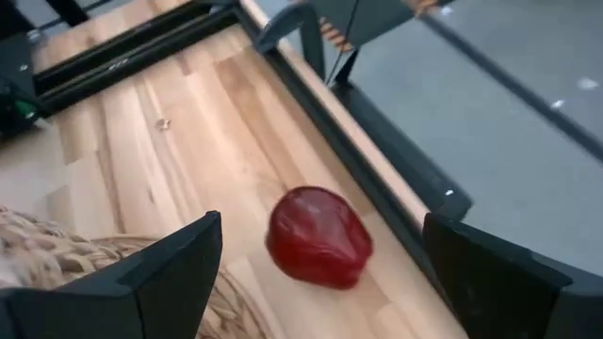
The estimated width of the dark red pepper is 3.2 in.
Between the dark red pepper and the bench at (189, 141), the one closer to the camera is the dark red pepper.
